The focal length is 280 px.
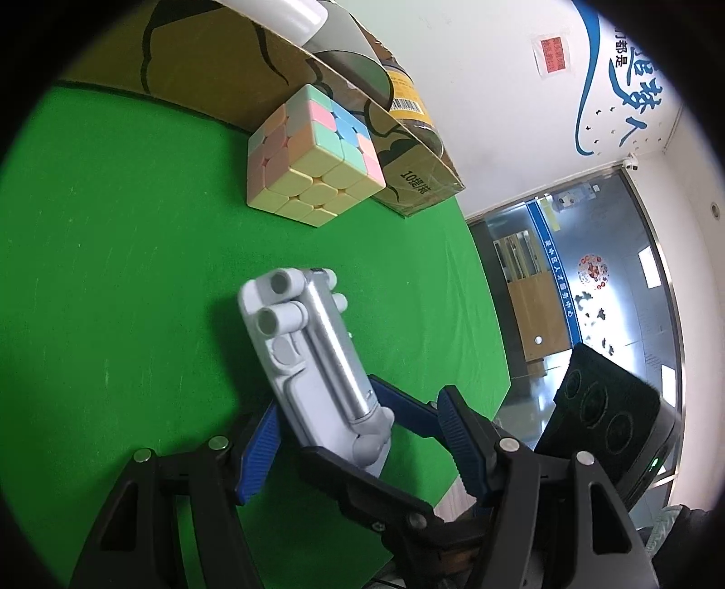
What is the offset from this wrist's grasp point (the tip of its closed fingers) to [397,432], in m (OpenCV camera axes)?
(0.023, 0.048, 0.047)

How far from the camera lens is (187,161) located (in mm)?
100

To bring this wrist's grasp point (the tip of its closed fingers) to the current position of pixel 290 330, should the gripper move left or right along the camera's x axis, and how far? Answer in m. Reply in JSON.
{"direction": "left", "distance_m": 0.024}

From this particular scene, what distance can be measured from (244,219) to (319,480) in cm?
11.9

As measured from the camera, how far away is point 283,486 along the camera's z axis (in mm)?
101

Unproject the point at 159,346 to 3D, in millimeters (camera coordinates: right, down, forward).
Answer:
(-72, 12, 78)

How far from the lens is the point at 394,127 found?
0.511ft

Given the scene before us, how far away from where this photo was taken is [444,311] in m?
0.314

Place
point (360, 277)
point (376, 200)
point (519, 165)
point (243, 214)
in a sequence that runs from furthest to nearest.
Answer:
point (519, 165), point (376, 200), point (360, 277), point (243, 214)

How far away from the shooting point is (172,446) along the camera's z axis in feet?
0.233

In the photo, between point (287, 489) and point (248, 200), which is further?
point (248, 200)

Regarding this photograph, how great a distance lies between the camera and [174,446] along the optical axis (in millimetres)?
72

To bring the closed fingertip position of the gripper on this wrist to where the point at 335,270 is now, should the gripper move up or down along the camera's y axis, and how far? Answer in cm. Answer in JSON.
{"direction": "up", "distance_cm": 6.1}

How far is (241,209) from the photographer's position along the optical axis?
123 mm

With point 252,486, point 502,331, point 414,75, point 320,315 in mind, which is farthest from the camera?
point 502,331

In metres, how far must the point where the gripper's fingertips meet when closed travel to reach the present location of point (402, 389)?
0.076

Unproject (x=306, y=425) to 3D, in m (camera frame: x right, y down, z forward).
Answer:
(-0.020, 0.038, 0.087)

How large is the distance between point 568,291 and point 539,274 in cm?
28.7

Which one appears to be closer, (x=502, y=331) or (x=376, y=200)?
(x=376, y=200)

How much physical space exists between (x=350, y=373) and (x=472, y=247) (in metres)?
0.586

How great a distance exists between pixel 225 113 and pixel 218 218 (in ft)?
0.229

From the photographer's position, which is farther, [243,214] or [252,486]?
[243,214]

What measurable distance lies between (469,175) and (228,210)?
1873mm

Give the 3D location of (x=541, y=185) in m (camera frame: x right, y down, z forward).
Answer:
(1.445, -1.034, 1.765)

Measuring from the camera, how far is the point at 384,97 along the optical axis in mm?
137

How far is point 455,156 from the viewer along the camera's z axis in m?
1.384

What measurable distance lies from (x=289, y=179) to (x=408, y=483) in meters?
0.203
